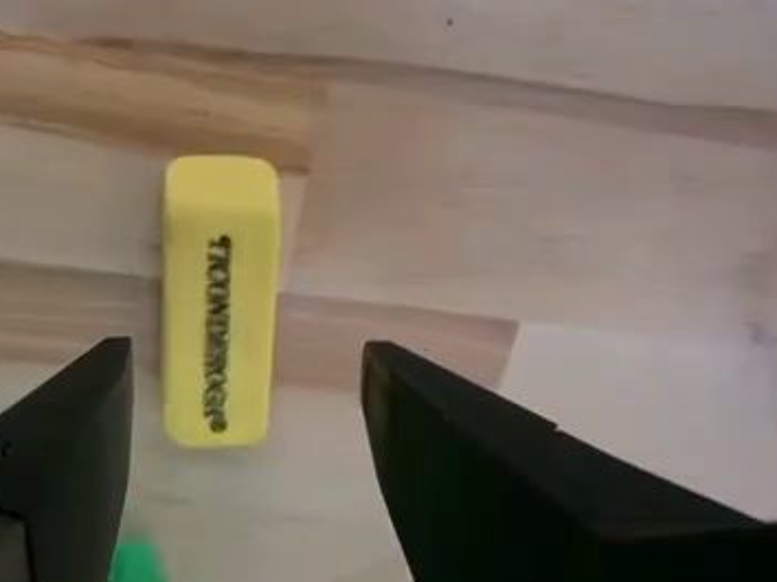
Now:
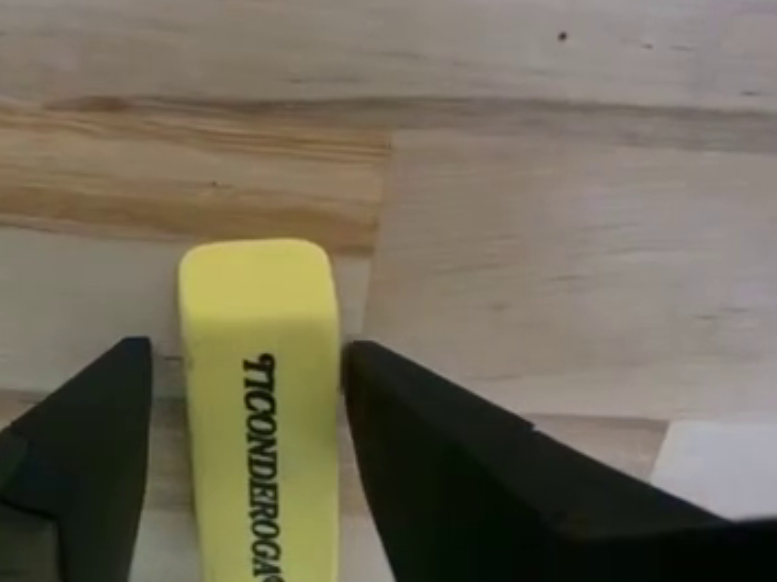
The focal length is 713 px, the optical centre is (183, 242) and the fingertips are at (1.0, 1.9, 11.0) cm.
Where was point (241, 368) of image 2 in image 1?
[206, 246]
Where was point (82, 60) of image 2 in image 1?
[106, 9]
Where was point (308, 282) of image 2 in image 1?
[259, 190]
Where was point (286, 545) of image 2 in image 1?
[230, 393]
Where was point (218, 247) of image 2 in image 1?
[195, 158]
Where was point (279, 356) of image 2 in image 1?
[235, 239]
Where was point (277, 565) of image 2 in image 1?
[222, 409]
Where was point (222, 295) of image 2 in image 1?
[197, 196]
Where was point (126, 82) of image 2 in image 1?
[138, 28]
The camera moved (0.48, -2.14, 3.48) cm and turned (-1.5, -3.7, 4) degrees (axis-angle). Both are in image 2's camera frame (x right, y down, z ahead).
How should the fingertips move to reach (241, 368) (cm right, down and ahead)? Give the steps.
In image 1: (206, 246)
Lens distortion: small
Corrected for the turn = (206, 246) rotated by (1.5, 3.7, -4) degrees = (252, 224)
Parallax in y = 224 - 368 = -144 px
Pixels from centre = 224 - 242 = -18 px
Depth = (focal length × move down - pixels from centre × move ahead) / parallax = (713 × (-2.14) - (-18) × 3.48) / (-144) = (-1525.82 - (-62.64)) / (-144) = -1463.18 / (-144) = 10.2 cm
Right of the camera = (x - centre x) × depth / focal length = (241 - 183) × 10.2 / 713 = 0.8 cm
Down from the camera = (y - centre y) × depth / focal length = (368 - 242) × 10.2 / 713 = 1.8 cm
From the fingertips = (right, down, depth) - fingertips = (0.8, 1.8, 10.2) - (1.0, 1.9, 11.0) = (-0.2, -0.1, -0.8) cm
Between the fingers? yes
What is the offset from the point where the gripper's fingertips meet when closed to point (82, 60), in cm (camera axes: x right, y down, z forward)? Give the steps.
In image 1: (106, 9)
Lens distortion: small
Corrected for the turn = (106, 9) rotated by (1.5, 3.7, -4) degrees = (135, -6)
Parallax in y = -6 - 60 = -66 px
Pixels from centre = -6 - 242 = -248 px
Depth = (focal length × move down - pixels from centre × move ahead) / parallax = (713 × (-2.14) - (-248) × 3.48) / (-66) = (-1525.82 - (-863.04)) / (-66) = -662.78 / (-66) = 10.0 cm
Right of the camera = (x - centre x) × depth / focal length = (82 - 183) × 10.0 / 713 = -1.4 cm
Down from the camera = (y - centre y) × depth / focal length = (60 - 242) × 10.0 / 713 = -2.6 cm
From the fingertips = (right, down, depth) - fingertips = (-1.4, -2.6, 10.0) - (1.0, 1.9, 11.0) = (-2.4, -4.5, -1.0) cm
Between the fingers? no
